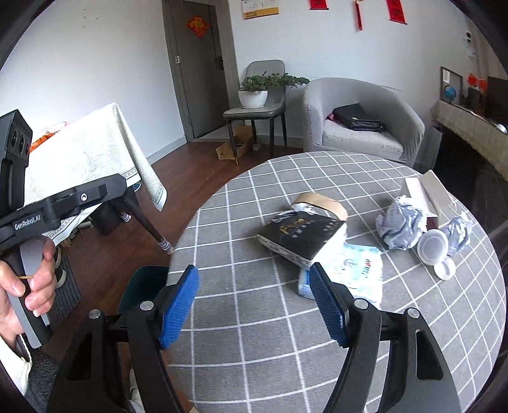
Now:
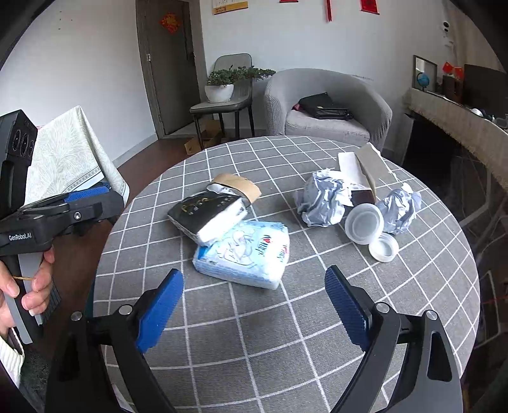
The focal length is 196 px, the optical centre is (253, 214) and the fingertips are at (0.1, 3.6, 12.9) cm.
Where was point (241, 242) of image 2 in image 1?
[346, 266]
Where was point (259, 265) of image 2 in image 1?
[367, 288]
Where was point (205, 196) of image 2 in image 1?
[300, 216]
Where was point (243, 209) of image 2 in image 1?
[345, 233]
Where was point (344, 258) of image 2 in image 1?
[418, 278]
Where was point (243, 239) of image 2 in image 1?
[347, 262]
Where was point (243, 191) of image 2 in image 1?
[335, 213]
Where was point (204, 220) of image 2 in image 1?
[317, 245]
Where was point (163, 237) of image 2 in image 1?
[251, 257]
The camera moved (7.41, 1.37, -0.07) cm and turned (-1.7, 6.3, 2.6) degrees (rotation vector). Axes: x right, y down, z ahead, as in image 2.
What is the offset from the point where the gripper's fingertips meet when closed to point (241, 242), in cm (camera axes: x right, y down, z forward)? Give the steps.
Match in image 1: (346, 266)
Lens distortion: too large to triangulate
Depth by eye ≈ 15.8 cm
Right of the camera = (x − centre x) × depth / focal length = (241 − 253) × 15.8 / 196 = -1.0 cm
Down from the camera = (y − centre y) × depth / focal length = (242 − 214) × 15.8 / 196 = 2.3 cm
Offset = (right, down, depth) − fingertips = (-1.0, 2.3, 15.8) − (0.1, 3.6, 12.9) = (-1.1, -1.3, 2.9) cm
Between the fingers? no
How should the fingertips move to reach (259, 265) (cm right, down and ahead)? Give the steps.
Match in image 1: (367, 288)
Lens distortion: too large to triangulate
Depth by eye ≈ 13.9 cm
Right of the camera = (x − centre x) × depth / focal length = (259 − 253) × 13.9 / 196 = 0.4 cm
Down from the camera = (y − centre y) × depth / focal length = (265 − 214) × 13.9 / 196 = 3.6 cm
Offset = (right, down, depth) − fingertips = (0.4, 3.6, 13.9) − (0.1, 3.6, 12.9) = (0.3, 0.0, 1.0) cm
Between the fingers? maybe
